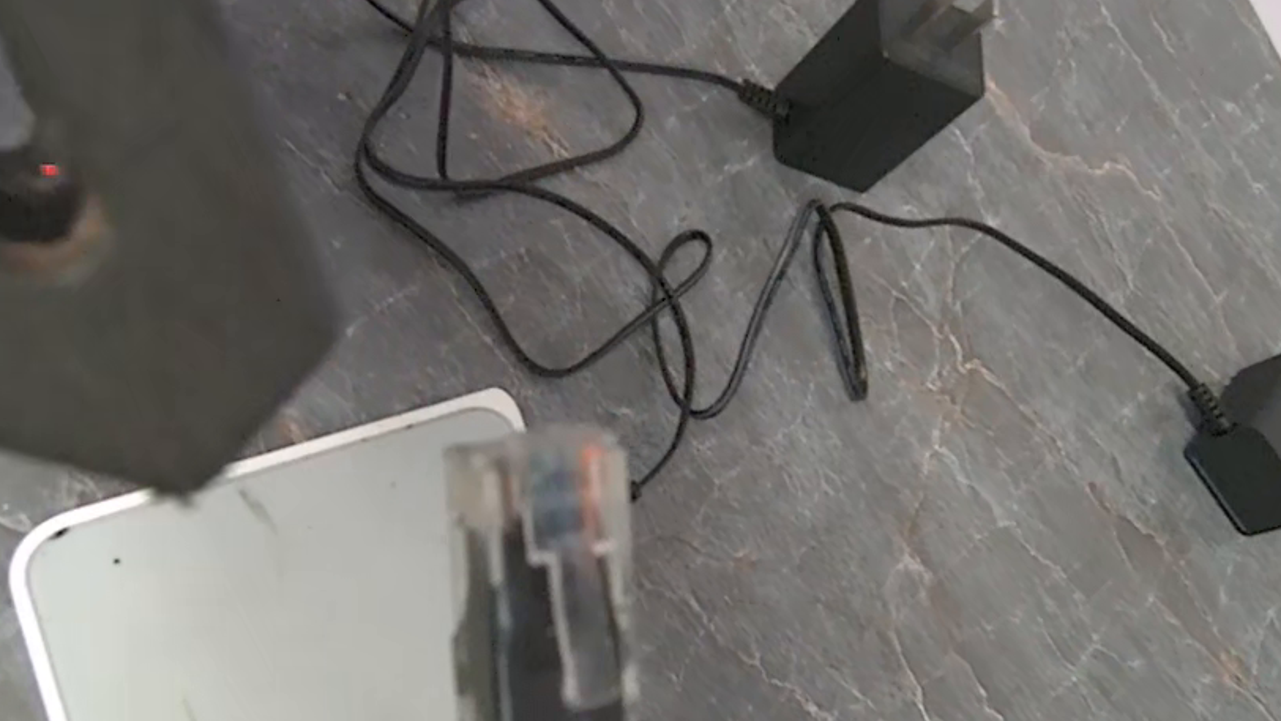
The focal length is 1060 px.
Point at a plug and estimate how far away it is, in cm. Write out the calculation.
Position in the image: (881, 85)
Opposite edges: (832, 26), (936, 131)
Span in pixels = √((936 - 832)² + (131 - 26)²) = 148 px
Physical span ≈ 3.9 cm
Distance = focal length × physical span / span in pixels = 1060 × 3.9 / 148 = 27.9 cm
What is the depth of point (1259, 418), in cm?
33.0
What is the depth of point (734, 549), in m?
0.269
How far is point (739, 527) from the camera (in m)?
0.271
